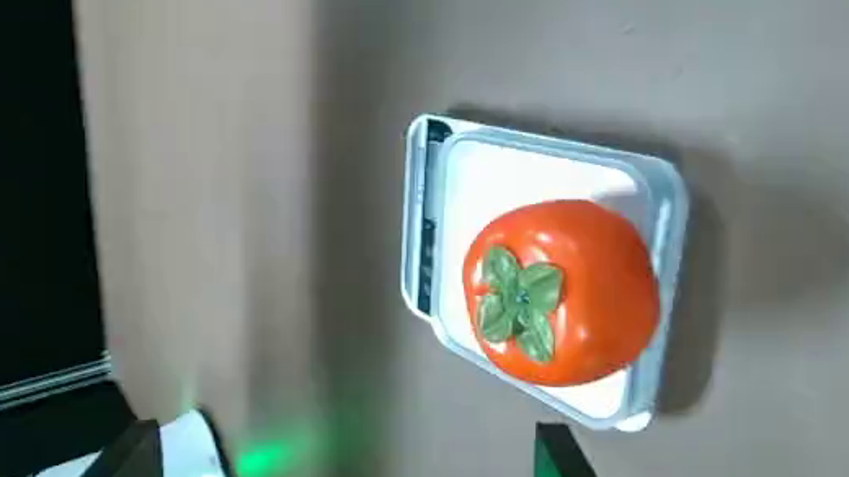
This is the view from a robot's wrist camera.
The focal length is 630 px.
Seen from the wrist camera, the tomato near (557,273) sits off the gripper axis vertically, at 0.7 inches up.
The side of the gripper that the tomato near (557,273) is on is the right.
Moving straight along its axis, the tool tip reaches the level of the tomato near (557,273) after 3.7 inches.
